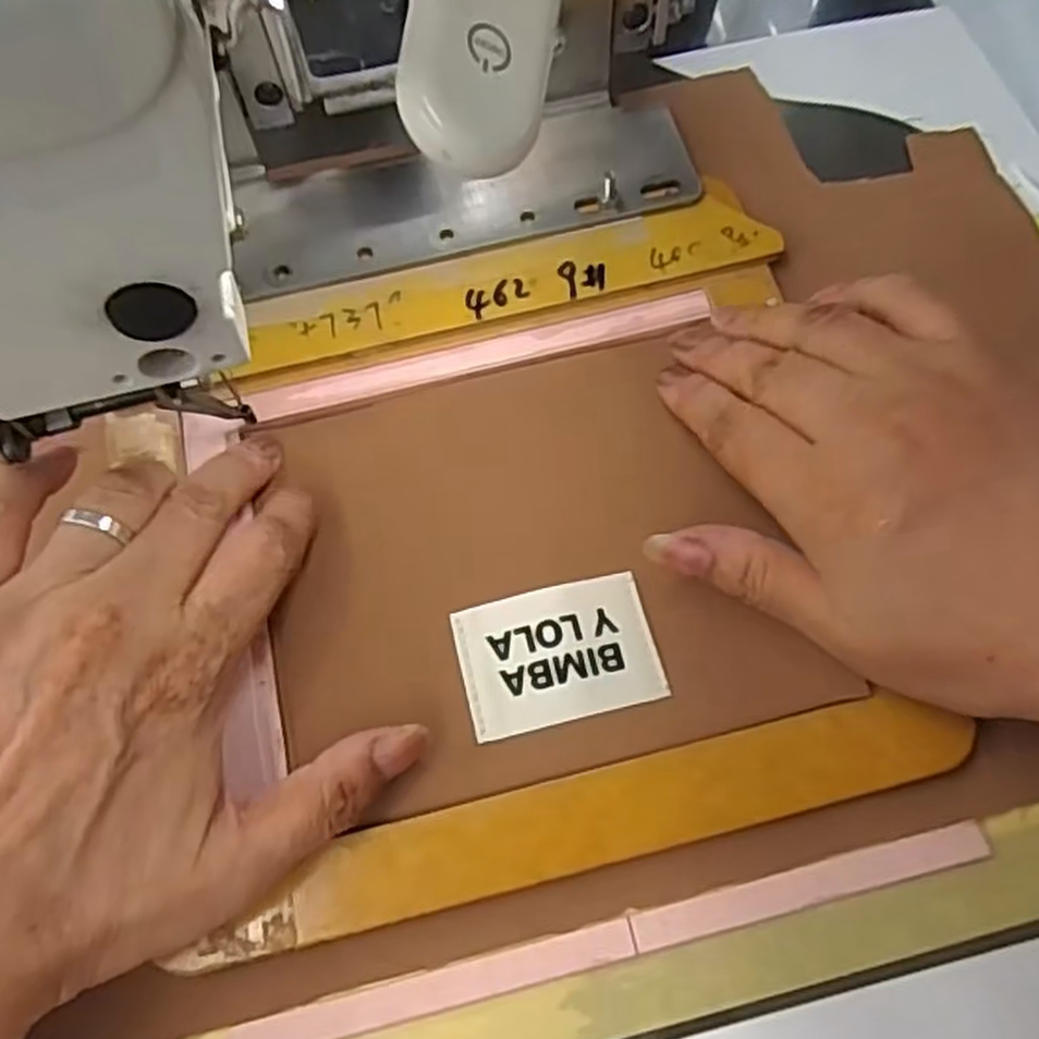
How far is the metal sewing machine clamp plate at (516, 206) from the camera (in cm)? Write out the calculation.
Endpoints: (235, 249), (684, 145)
Actual size ≈ 16.9 cm
Size in the image = √((684 − 235)² + (249 − 145)²) = 461 px
Focal length ≈ 870 px
Depth = focal length × actual size ÷ size in the image = 870 × 16.9 ÷ 461 = 31.9 cm
